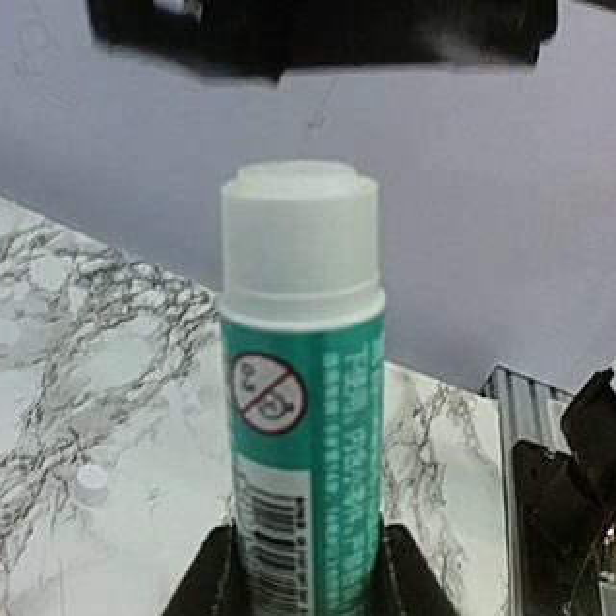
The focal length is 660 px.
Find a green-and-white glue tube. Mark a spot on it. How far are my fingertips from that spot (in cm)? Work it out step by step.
Where the fingertips would meet: pixel (310, 554), depth ≈ 9.3 cm
Green-and-white glue tube: pixel (303, 299), depth ≈ 6.7 cm
Forward = object depth - fingertip depth = 6.7 - 9.3 = -2.6 cm
Right of the fingertips ≈ -0.1 cm
Down from the fingertips ≈ -4.4 cm
Distance = √(forward² + right² + down²) = √((-2.6)² + (-0.1)² + (-4.4)²) = 5.1 cm
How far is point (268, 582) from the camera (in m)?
0.08
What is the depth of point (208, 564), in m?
0.08
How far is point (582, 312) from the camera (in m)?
0.64
